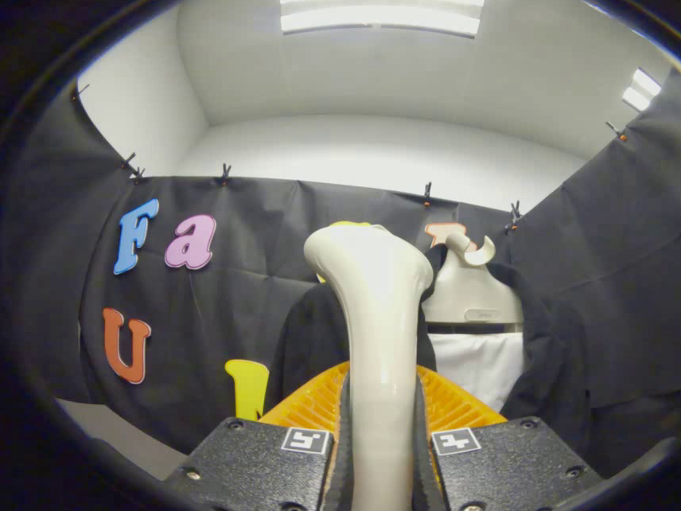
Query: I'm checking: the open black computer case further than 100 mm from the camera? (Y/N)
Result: open black computer case not visible
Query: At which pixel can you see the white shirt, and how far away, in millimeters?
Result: column 480, row 363, 205 mm
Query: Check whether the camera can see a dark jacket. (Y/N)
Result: Y
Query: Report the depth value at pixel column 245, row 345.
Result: about 644 mm
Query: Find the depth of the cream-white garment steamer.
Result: about 116 mm
